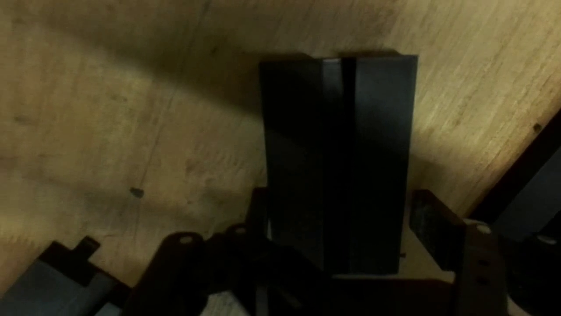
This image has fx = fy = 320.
How far does the camera sit from the spot at pixel (78, 242)?
A. 87 millimeters B. 162 millimeters
B.
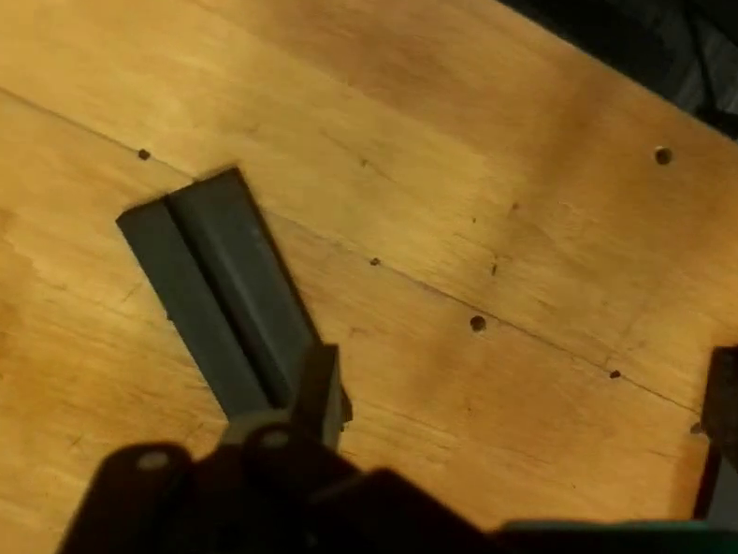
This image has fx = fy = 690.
How far does the camera sit from the spot at pixel (481, 286)?
A. 374 millimeters B. 97 millimeters C. 191 millimeters
A.
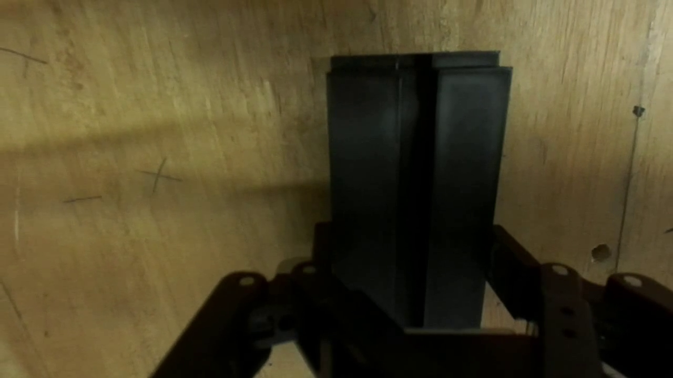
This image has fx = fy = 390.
How far does the camera sit from the spot at pixel (409, 300)?
A. 94 millimeters B. 169 millimeters C. 305 millimeters
B.
